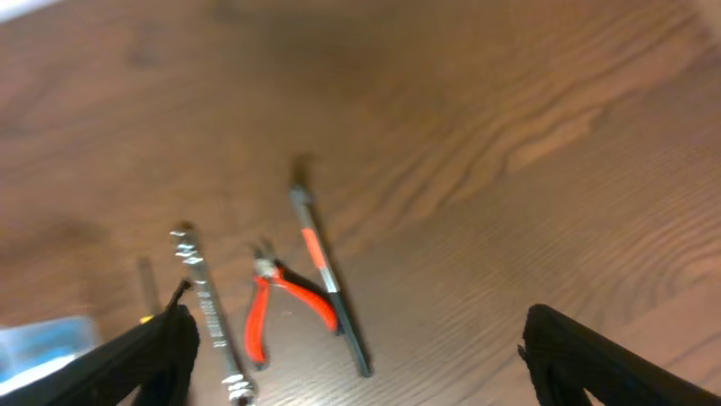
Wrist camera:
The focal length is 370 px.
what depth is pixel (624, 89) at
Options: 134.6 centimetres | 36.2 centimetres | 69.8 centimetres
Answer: 36.2 centimetres
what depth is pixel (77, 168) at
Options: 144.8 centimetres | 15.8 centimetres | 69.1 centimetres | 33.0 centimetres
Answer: 33.0 centimetres
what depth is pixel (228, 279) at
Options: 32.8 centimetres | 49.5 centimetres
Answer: 32.8 centimetres
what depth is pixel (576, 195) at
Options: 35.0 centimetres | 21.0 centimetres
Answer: 35.0 centimetres
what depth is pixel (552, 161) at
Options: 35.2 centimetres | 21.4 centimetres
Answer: 35.2 centimetres
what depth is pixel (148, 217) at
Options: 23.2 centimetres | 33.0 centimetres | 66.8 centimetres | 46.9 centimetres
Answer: 33.0 centimetres
